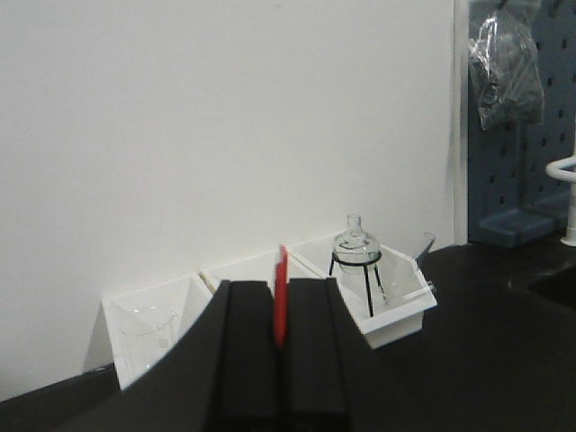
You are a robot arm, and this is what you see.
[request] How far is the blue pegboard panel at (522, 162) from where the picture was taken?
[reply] 103.5 cm.
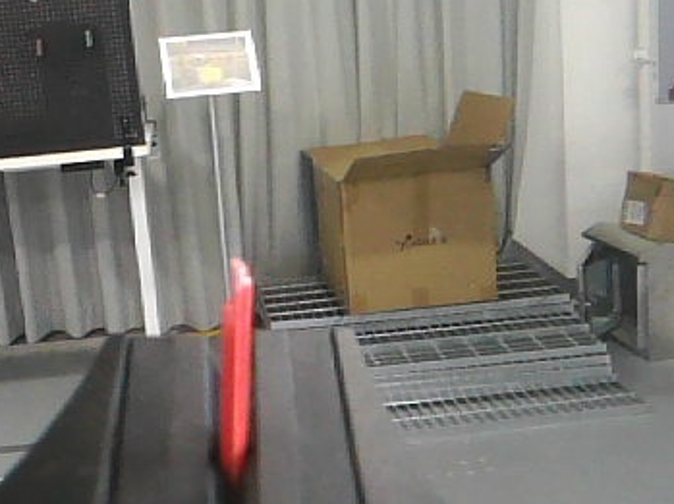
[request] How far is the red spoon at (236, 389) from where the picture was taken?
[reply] 9.5 cm.
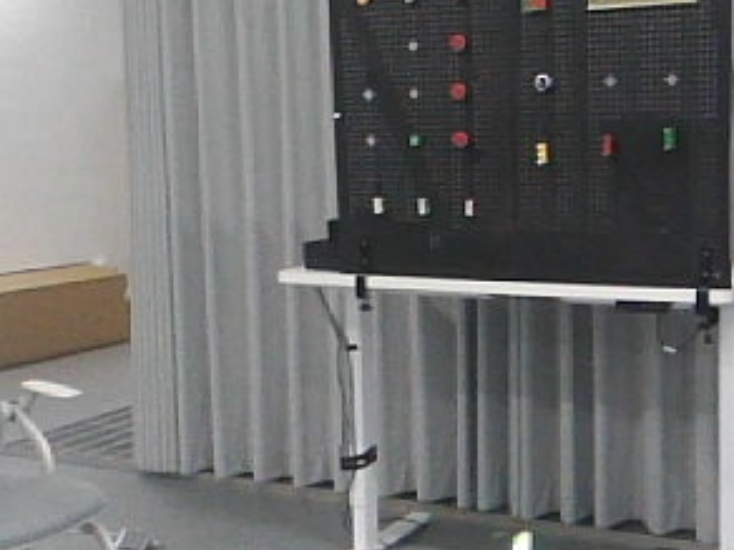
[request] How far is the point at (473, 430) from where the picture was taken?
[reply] 361.1 cm.
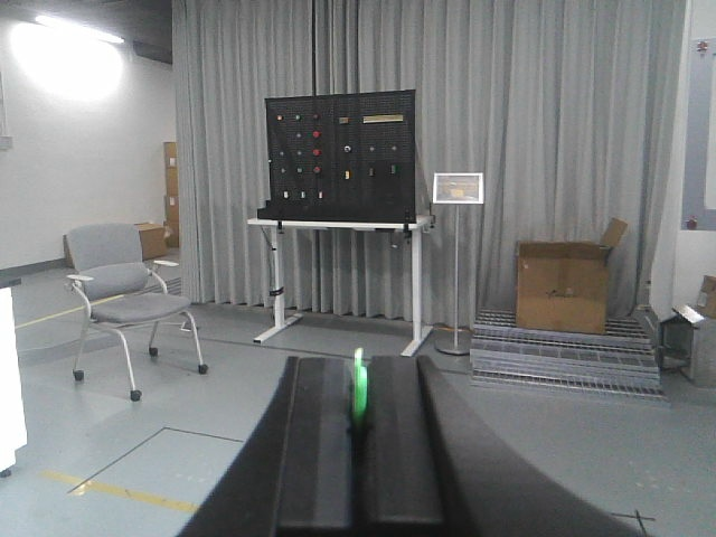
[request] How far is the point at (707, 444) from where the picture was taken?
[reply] 227.6 cm.
